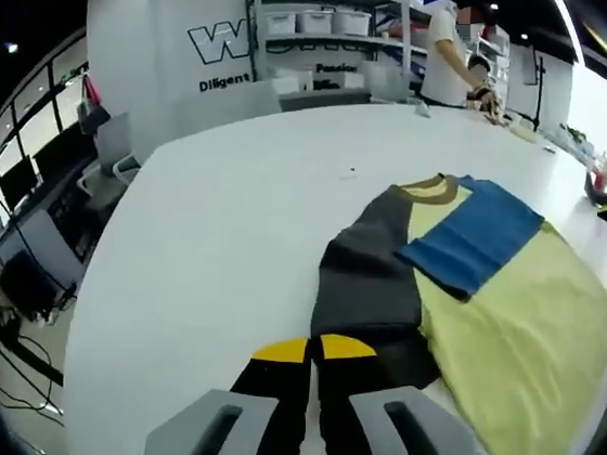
[INFO] dist the spot at pixel (193,120) to the person near (449,60): 52.1 in
[INFO] nearest pick (the white table near (227,211), the spot at pixel (417,150)): the white table near (227,211)
[INFO] the person near (449,60) camera distance: 31.5 in
[INFO] the spot at pixel (386,96) distance to camera: 69.6 in
[INFO] the spot at pixel (232,193) depth: 14.0 in
[INFO] the spot at pixel (361,178) distance from viewpoint: 14.2 in
